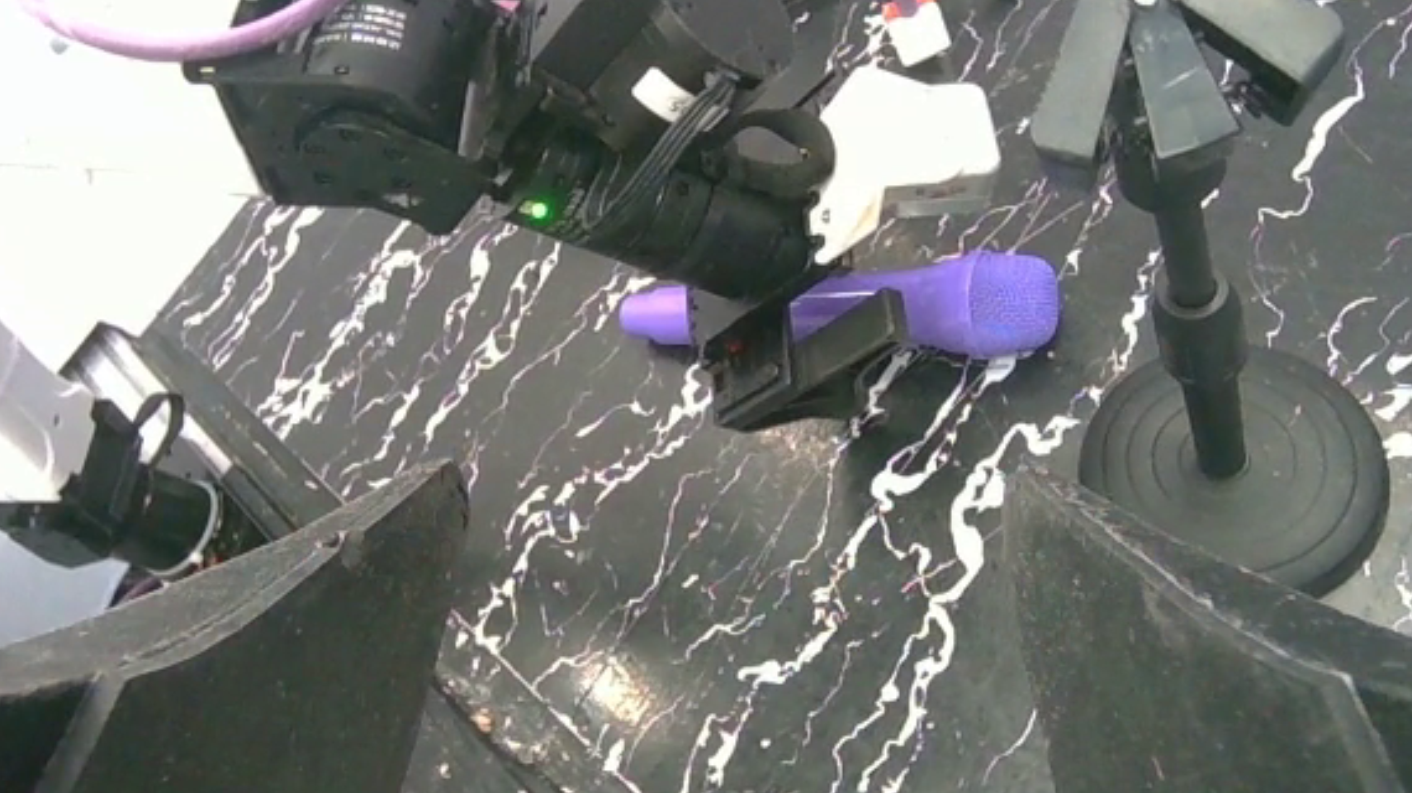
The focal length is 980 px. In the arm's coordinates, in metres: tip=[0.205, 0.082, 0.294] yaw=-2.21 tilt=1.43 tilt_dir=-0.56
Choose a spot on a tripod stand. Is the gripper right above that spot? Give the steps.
Tripod stand: at (1252, 462)
Spot straight below the gripper: (1065, 757)
Offset right in the picture ≈ 0.088 m
Offset up in the picture ≈ 0.096 m
Picture right, in the arm's axes = (cos(yaw), sin(yaw)) = (cos(-2.21), sin(-2.21)) = (-0.597, -0.803)
Picture up, in the arm's axes = (-sin(yaw), cos(yaw)) = (0.803, -0.597)
Move = offset right * picture right + offset up * picture up = 0.088 * (-0.597, -0.803) + 0.096 * (0.803, -0.597) = (0.025, -0.128) m
Target = tip + move = (0.205, 0.082) + (0.025, -0.128) = (0.230, -0.046) m
Distance to move = sqrt(0.025^2 + (-0.128)^2) = 0.130 m
Lined up (within 0.02 m)? 0.130 >= 0.02, so no
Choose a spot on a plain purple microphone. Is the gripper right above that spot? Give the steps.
Plain purple microphone: at (982, 306)
Spot straight below the gripper: (1065, 757)
Offset right in the picture ≈ 0.002 m
Offset up in the picture ≈ 0.176 m
Picture right, in the arm's axes = (cos(yaw), sin(yaw)) = (cos(-2.21), sin(-2.21)) = (-0.597, -0.803)
Picture up, in the arm's axes = (-sin(yaw), cos(yaw)) = (0.803, -0.597)
Move = offset right * picture right + offset up * picture up = 0.002 * (-0.597, -0.803) + 0.176 * (0.803, -0.597) = (0.140, -0.107) m
Target = tip + move = (0.205, 0.082) + (0.140, -0.107) = (0.345, -0.025) m
Distance to move = sqrt(0.140^2 + (-0.107)^2) = 0.176 m
Lined up (within 0.02 m)? 0.176 >= 0.02, so no
